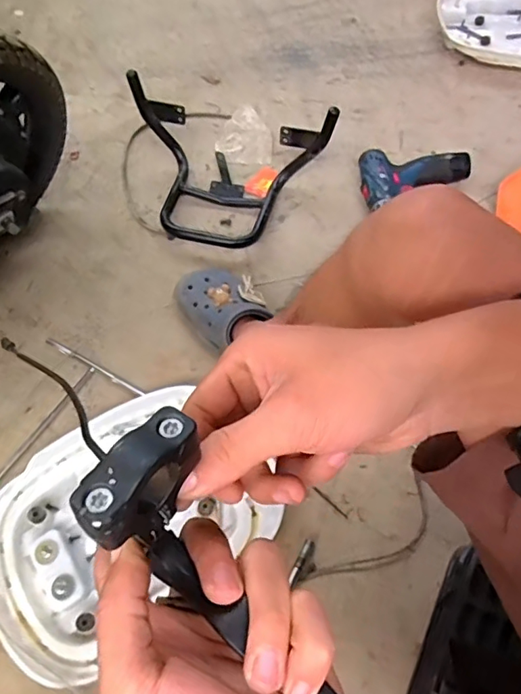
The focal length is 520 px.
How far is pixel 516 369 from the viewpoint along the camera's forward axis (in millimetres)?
232

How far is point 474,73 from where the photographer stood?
1.042 m

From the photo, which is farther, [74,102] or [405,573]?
[74,102]

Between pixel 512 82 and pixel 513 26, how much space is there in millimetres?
165

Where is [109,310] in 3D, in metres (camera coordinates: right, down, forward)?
(-0.233, -0.057, 0.801)

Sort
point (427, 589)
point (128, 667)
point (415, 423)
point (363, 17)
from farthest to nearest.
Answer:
point (363, 17) → point (427, 589) → point (415, 423) → point (128, 667)

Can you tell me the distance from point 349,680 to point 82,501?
0.542m

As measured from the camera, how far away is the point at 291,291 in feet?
2.658

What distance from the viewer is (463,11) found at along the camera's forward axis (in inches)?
43.20

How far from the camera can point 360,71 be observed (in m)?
1.047

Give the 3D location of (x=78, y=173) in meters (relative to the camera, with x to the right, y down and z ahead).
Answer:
(-0.323, -0.307, 0.916)

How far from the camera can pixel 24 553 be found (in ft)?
2.050

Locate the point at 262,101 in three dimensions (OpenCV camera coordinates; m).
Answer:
(0.003, -0.474, 1.000)

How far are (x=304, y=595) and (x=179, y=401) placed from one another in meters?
0.512

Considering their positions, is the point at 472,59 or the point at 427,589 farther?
the point at 472,59

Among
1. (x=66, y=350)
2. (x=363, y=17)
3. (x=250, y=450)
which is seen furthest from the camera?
(x=363, y=17)

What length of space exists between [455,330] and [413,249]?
0.350ft

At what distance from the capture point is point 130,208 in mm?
879

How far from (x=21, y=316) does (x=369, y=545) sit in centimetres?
59.9

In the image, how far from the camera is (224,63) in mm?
1067

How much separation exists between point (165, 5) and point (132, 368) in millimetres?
873

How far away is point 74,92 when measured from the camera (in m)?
1.029

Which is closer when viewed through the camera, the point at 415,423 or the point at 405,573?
the point at 415,423
